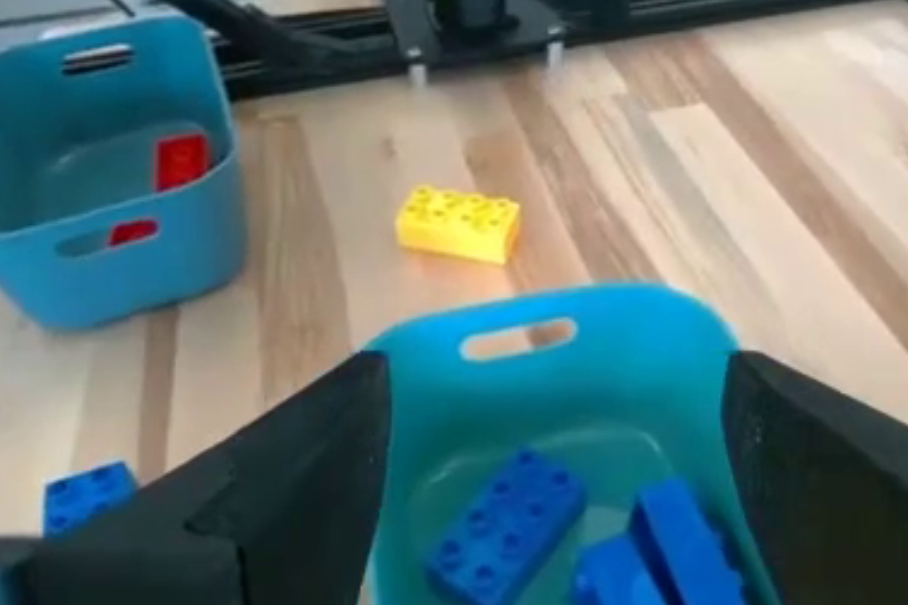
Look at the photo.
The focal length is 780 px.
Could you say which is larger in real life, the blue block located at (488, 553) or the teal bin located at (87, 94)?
The teal bin

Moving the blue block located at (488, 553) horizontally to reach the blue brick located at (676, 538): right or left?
Right

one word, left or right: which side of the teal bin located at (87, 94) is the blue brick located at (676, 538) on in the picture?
Right

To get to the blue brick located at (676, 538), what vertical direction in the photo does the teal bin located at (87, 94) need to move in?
Down

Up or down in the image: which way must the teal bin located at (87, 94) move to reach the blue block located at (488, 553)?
Down

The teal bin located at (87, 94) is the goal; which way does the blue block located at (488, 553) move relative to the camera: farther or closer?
Farther

